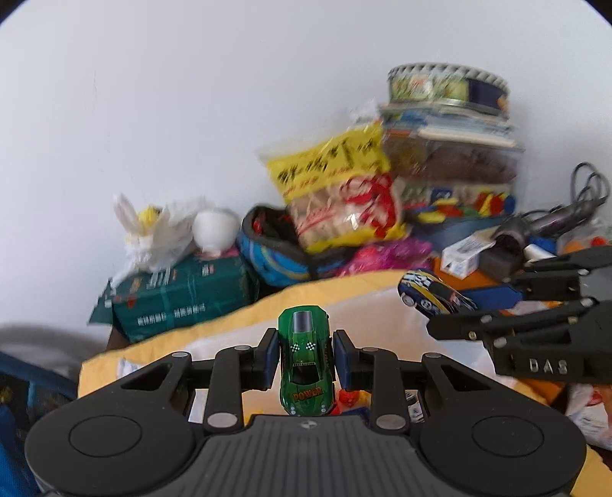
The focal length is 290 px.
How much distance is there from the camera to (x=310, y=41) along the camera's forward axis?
1.546 feet

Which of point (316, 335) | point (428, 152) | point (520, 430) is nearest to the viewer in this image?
point (520, 430)

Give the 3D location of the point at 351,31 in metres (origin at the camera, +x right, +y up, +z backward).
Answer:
(0.102, 0.542, -0.465)

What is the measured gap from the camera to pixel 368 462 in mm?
46

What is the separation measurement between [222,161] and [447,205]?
1.567 feet

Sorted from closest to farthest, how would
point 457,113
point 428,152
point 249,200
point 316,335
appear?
point 316,335
point 457,113
point 428,152
point 249,200

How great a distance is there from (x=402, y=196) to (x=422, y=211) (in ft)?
0.177

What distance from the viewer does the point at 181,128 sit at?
1.658 feet

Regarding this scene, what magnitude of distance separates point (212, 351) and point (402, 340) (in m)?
0.227

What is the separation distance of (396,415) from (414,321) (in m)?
0.278

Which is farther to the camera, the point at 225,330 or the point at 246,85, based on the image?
the point at 246,85

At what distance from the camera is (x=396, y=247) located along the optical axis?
1.778 feet

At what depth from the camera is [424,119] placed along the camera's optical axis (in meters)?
0.391

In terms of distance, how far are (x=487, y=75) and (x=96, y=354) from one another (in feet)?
3.782

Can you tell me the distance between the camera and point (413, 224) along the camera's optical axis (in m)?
0.530

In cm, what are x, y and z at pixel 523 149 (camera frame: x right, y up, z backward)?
(48.4, 27.3, -45.3)

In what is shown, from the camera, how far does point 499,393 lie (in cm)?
6.0

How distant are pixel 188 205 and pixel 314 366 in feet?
1.549

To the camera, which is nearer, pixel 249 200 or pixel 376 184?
pixel 376 184

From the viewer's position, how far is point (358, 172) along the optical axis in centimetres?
52.0

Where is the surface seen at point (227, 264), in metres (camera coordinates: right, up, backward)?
(-0.146, 0.014, -0.523)

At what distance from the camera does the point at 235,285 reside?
19.65 inches
